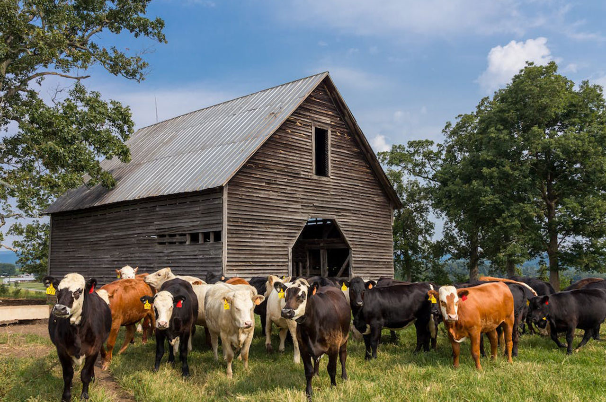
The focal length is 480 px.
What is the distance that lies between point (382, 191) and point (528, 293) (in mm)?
11823

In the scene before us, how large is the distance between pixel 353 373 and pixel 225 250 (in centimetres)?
869

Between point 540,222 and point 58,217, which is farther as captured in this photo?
point 540,222

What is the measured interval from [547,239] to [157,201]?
2238 cm

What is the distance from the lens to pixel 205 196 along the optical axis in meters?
16.7

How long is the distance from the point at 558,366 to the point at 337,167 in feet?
43.0

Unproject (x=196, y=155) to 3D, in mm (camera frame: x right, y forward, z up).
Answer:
(-4230, 19250, 1818)

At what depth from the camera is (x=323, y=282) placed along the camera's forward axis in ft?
37.4

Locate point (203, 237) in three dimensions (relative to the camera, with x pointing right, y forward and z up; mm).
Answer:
(-3489, 16938, -1285)

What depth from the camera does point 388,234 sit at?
22.0 m

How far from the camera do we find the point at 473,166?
3086cm

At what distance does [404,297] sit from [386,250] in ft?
39.3

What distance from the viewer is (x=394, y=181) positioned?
3797cm

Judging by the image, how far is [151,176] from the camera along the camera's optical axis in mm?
19688

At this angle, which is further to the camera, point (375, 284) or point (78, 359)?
point (375, 284)

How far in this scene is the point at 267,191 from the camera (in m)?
17.7

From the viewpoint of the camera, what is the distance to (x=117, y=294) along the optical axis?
9492mm

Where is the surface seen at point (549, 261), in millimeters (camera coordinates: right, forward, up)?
(14474, 28359, -3539)

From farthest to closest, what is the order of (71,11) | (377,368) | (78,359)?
(71,11), (377,368), (78,359)

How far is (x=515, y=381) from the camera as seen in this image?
23.1 ft

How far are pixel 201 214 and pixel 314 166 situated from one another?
5102mm

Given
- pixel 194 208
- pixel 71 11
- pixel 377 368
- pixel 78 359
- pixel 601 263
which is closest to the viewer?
pixel 78 359

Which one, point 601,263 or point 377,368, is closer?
point 377,368
